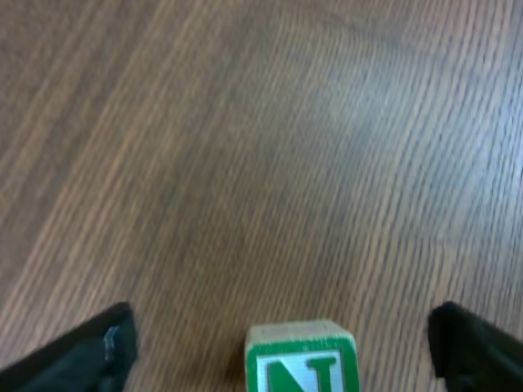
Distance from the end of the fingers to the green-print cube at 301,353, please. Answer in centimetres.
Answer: 1.0 centimetres
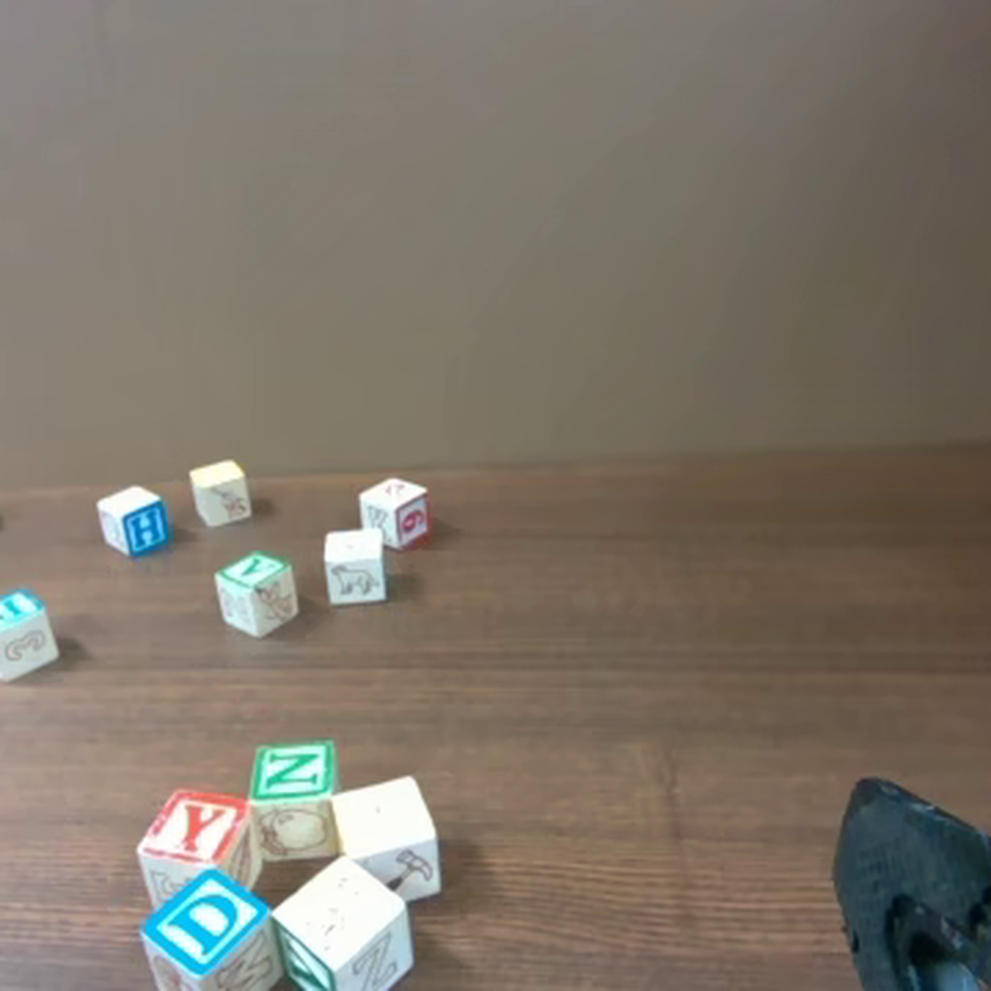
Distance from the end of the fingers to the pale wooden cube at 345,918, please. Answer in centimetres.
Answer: 20.0 centimetres
